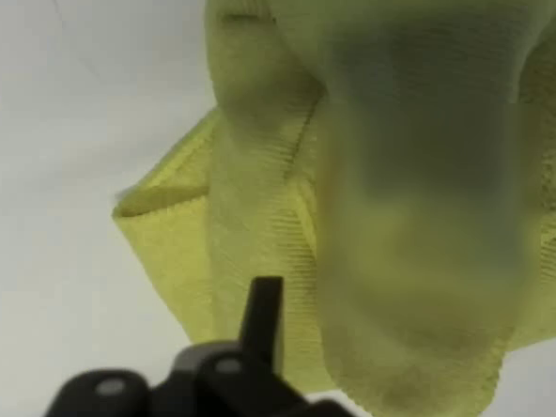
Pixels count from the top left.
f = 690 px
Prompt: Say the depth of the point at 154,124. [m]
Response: 0.233

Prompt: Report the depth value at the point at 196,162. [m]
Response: 0.227

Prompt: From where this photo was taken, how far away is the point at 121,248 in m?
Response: 0.251

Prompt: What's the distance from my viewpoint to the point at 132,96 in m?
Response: 0.231

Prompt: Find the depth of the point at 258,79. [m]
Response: 0.202

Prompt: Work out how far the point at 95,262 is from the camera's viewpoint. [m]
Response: 0.255

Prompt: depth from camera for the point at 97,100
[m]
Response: 0.232

